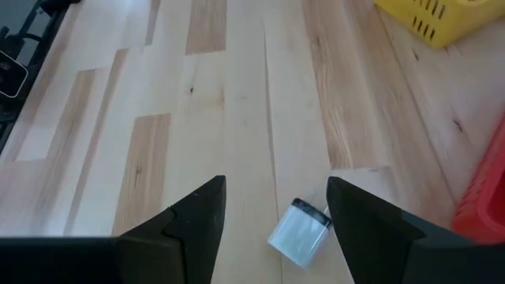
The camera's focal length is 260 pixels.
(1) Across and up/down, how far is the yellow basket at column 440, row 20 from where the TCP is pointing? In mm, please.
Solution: right: 142; up: 77
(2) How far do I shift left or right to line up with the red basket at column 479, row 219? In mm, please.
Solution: right: 97
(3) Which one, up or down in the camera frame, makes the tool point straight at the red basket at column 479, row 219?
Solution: down
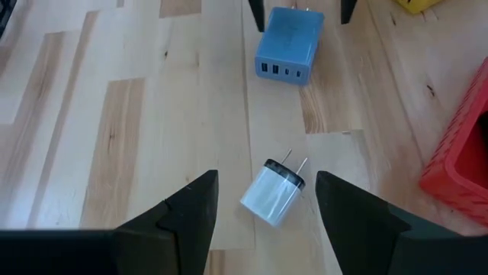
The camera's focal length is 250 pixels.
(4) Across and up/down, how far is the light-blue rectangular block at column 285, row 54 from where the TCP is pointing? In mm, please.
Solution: right: 21; up: 50
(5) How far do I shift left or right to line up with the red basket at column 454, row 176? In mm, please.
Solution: right: 88
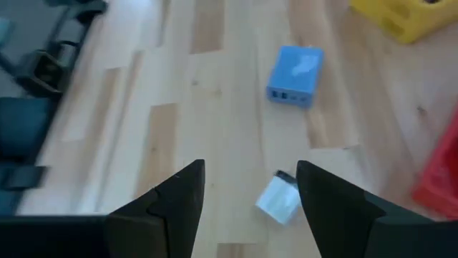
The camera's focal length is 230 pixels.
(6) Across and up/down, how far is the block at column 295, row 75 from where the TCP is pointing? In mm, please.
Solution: right: 53; up: 26
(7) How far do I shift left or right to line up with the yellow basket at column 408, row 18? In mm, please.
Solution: right: 156
